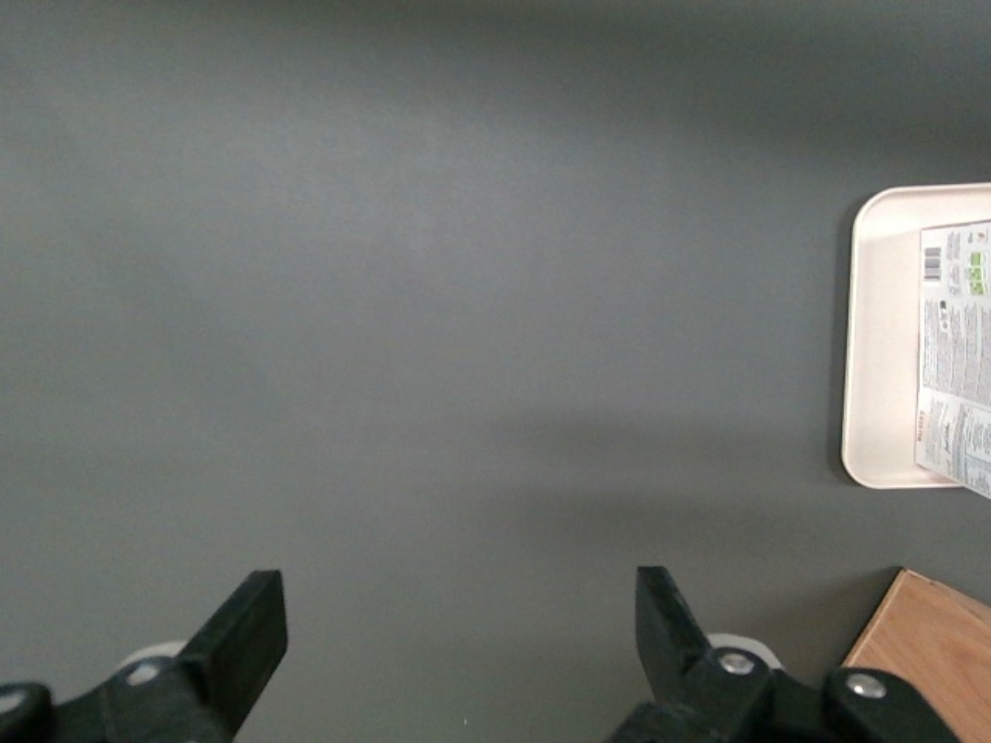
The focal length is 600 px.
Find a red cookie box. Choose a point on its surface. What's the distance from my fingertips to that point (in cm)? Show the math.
Where the fingertips would meet: at (455, 572), depth ≈ 16.3 cm
Red cookie box: at (960, 349), depth ≈ 49.0 cm
Forward = object depth − fingertip depth = 49.0 − 16.3 = 32.7 cm
Right of the fingertips ≈ 39.1 cm
Down from the fingertips ≈ -7.8 cm
Straight-line distance = √(forward² + right² + down²) = √(32.7² + 39.1² + (-7.8)²) = 51.6 cm
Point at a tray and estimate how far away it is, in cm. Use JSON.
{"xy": [883, 339], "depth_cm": 53.3}
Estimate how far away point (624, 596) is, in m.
0.587
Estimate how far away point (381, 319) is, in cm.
55.2
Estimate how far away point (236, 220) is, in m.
0.543
